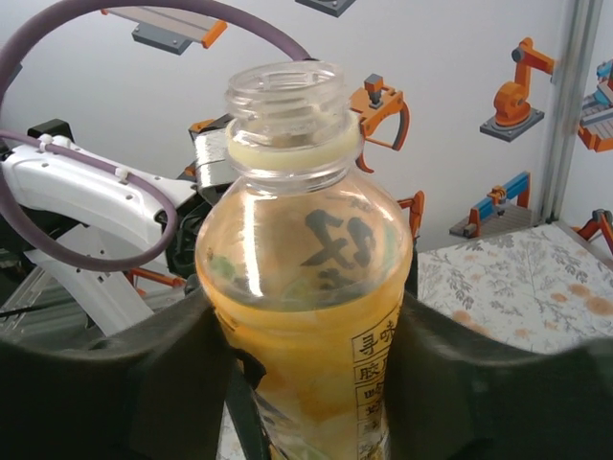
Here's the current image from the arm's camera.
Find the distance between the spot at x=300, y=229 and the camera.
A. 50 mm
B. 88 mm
B
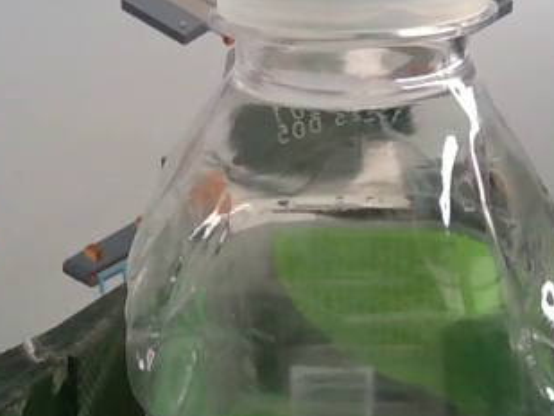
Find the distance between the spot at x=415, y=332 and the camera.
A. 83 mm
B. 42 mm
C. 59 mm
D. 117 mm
A
